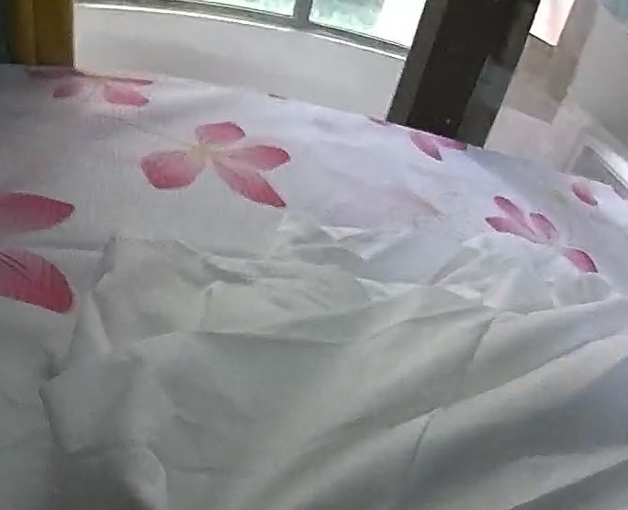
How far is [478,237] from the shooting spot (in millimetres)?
350

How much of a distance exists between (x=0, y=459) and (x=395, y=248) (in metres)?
0.214

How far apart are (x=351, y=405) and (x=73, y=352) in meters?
0.088

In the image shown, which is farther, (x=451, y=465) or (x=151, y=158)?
(x=151, y=158)

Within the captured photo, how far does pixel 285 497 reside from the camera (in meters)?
0.127

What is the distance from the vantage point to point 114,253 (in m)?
0.215

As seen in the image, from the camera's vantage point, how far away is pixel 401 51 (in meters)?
1.999

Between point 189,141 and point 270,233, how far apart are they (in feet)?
0.312

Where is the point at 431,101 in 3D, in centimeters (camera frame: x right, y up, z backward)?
(12.1, 15.4, -54.4)

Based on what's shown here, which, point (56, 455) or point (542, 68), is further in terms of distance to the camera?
point (542, 68)

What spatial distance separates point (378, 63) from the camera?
1.922 m

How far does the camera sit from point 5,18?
1.076 feet

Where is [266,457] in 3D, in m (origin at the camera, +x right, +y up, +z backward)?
(-0.011, -0.051, -0.137)

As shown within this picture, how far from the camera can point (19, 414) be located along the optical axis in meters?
0.146

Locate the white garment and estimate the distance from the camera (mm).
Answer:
[399,414], 155 mm

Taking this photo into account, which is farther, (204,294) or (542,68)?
(542,68)

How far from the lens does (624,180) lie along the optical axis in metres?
1.985

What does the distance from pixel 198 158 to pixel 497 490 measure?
0.240 metres
